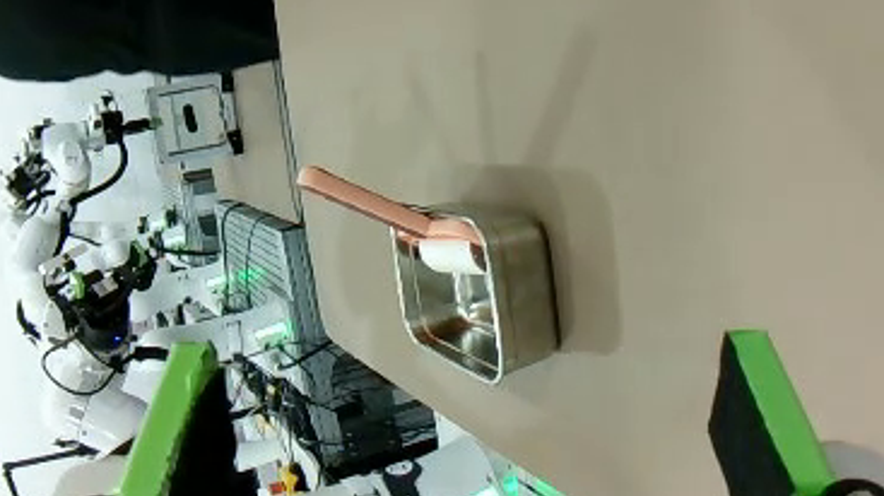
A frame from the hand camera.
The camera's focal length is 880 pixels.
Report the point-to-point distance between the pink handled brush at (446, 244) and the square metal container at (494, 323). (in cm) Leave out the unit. 8.7
